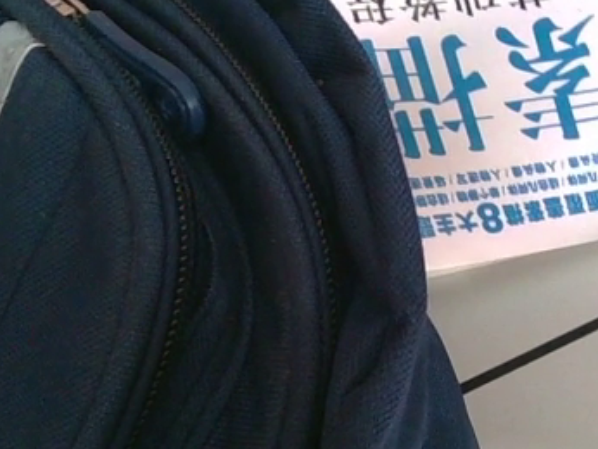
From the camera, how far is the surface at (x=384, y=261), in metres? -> 0.129
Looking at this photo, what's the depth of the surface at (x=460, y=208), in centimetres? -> 21.0
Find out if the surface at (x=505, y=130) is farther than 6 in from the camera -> yes
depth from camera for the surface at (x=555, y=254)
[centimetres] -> 23.7
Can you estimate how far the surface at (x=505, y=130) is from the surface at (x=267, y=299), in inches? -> 4.7
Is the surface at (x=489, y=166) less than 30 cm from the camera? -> yes
